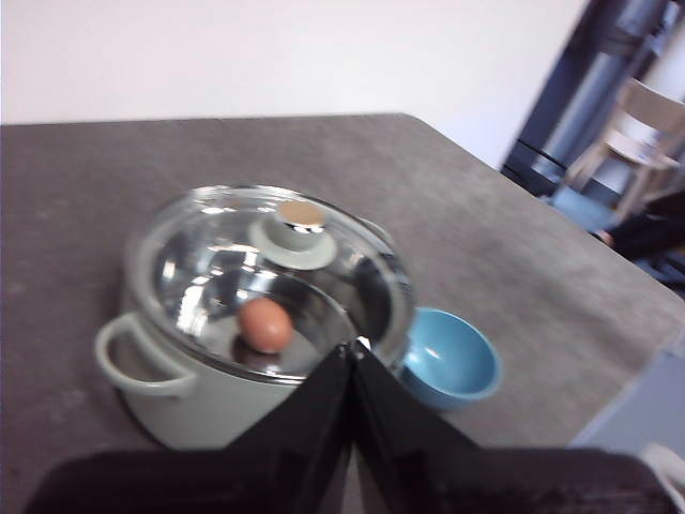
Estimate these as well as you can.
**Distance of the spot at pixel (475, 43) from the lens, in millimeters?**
1258

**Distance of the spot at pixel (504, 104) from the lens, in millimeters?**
1544

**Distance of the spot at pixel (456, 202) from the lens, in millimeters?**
905

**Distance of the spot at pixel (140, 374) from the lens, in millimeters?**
347

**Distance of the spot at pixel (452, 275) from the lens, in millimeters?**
717

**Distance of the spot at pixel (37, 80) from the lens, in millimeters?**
695

